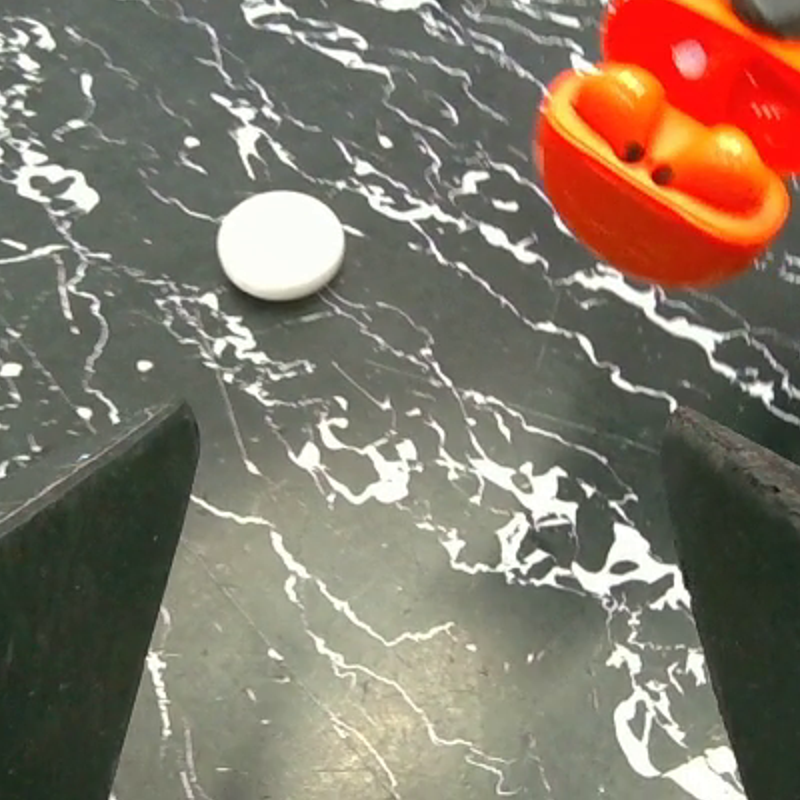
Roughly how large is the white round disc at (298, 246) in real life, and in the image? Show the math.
Actual size ≈ 5.0 cm
Opposite edges: (217, 246), (345, 246)
Size in pixels = 345 - 217 = 128 px
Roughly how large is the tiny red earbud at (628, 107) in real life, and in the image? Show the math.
Actual size ≈ 1.6 cm
Opposite edges: (595, 72), (653, 135)
Size in pixels = √((653 - 595)² + (135 - 72)²) = 86 px
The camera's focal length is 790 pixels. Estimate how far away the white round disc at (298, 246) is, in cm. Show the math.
Depth = focal length · actual size / size in pixels = 790 · 5.0 / 128 = 30.9 cm
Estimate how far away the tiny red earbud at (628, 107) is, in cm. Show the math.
Depth = focal length · actual size / size in pixels = 790 · 1.6 / 86 = 14.7 cm
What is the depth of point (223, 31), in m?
0.420
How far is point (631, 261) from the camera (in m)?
0.156
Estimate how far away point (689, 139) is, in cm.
14.0
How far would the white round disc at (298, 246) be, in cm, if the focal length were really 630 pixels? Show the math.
Depth = focal length · actual size / size in pixels = 630 · 5.0 / 128 = 24.6 cm
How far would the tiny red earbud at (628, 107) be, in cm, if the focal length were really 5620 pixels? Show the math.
Depth = focal length · actual size / size in pixels = 5620 · 1.6 / 86 = 104.6 cm
